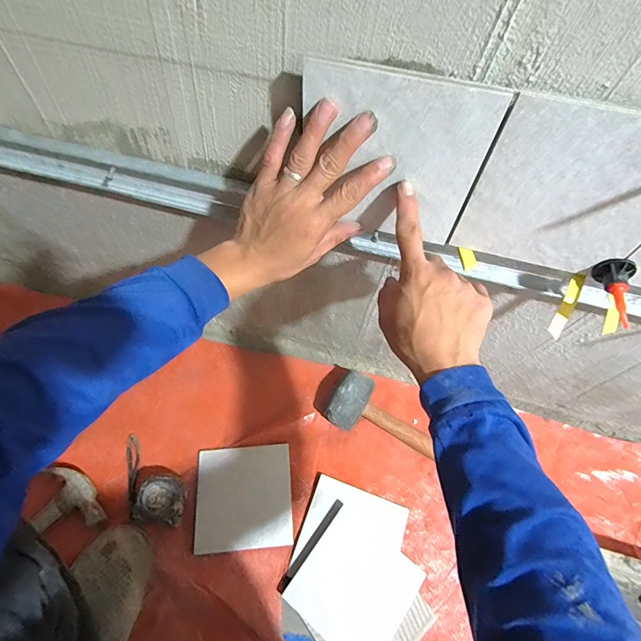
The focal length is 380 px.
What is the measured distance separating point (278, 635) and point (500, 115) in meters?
0.66

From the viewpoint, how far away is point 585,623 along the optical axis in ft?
0.65

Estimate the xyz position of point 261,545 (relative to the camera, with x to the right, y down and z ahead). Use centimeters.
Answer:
(-9.0, 34.3, 57.5)

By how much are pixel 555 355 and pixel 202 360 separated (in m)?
0.59

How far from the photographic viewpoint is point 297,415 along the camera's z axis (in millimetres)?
670

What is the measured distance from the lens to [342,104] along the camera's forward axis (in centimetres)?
28.8

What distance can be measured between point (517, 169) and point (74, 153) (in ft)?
1.56

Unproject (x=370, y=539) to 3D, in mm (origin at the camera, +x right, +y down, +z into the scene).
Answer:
(78, 335, 578)

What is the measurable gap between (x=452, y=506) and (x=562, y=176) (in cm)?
26.1

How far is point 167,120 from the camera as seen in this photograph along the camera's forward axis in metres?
0.38

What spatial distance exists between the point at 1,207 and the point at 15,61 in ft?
1.12

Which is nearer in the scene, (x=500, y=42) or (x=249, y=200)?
(x=500, y=42)

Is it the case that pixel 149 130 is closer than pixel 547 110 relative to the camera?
No

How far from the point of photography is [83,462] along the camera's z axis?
2.061 ft

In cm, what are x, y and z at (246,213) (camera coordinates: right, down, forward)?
(-6.7, -9.8, 34.4)

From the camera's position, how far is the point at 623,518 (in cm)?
60.8

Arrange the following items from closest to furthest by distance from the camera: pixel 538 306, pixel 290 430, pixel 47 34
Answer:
pixel 47 34 → pixel 538 306 → pixel 290 430

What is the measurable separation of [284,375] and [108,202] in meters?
0.39

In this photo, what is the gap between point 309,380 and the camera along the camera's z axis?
700 mm

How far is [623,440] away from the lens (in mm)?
661

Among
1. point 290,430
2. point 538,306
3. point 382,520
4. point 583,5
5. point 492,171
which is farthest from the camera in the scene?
point 290,430

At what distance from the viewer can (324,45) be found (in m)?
0.28

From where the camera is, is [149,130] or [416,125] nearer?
[416,125]
